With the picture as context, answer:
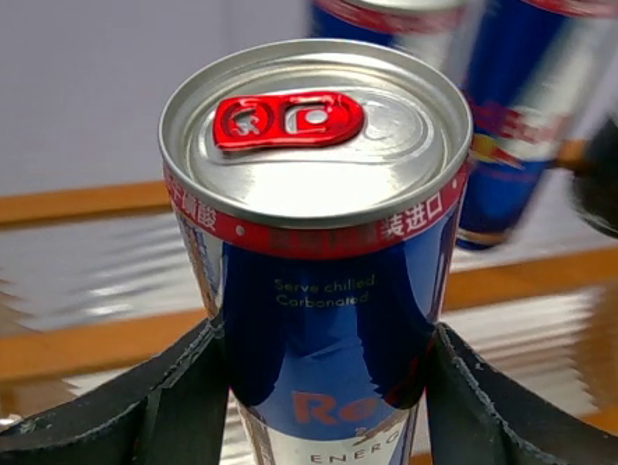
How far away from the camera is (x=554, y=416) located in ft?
0.259

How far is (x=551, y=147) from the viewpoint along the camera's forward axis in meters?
0.219

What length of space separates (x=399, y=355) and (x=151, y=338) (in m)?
0.150

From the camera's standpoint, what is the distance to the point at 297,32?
586 mm

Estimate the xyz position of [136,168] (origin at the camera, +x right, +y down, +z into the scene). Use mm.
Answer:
(-171, -63, 564)

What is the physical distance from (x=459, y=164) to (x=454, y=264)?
0.189 m

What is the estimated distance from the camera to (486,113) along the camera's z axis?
0.695 ft

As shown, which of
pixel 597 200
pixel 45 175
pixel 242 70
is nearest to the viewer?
pixel 242 70

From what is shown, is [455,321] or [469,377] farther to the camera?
[455,321]

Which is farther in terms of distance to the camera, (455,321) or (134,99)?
(455,321)

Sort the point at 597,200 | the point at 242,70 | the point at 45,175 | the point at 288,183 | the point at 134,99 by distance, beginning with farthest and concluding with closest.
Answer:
the point at 134,99
the point at 45,175
the point at 597,200
the point at 242,70
the point at 288,183

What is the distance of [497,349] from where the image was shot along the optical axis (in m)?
0.547

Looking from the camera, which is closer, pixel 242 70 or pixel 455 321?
pixel 242 70

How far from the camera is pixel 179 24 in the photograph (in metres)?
0.547

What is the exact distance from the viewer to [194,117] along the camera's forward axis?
9.1 centimetres

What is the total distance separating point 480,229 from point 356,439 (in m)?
0.160

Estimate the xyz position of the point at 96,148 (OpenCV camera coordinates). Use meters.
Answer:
(-0.186, -0.073, 0.502)

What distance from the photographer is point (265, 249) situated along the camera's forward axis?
0.079 meters

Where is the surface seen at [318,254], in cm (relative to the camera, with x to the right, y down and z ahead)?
(0.2, 0.3, 7.9)

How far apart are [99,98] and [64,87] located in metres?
0.040

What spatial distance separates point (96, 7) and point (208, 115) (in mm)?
412

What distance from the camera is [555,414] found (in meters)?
0.081

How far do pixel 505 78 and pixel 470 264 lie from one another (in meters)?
0.098
